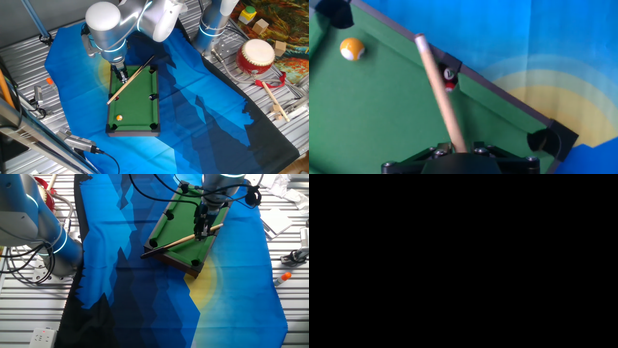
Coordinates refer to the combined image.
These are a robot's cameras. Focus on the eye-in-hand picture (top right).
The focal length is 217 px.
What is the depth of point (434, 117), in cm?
27.5
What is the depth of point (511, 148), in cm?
27.9
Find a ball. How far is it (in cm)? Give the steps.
Position in the image: (352, 49)
Edge pixels: (345, 58), (358, 39)
Size in pixels = √((358 − 345)² + (58 − 39)²) = 23 px
Real size ≈ 2.6 cm
Distance = focal length × real size ÷ size in pixels = 217 × 2.6 ÷ 23 = 24.5 cm
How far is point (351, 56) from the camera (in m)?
0.248
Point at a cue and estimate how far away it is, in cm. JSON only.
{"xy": [438, 92], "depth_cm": 22.3}
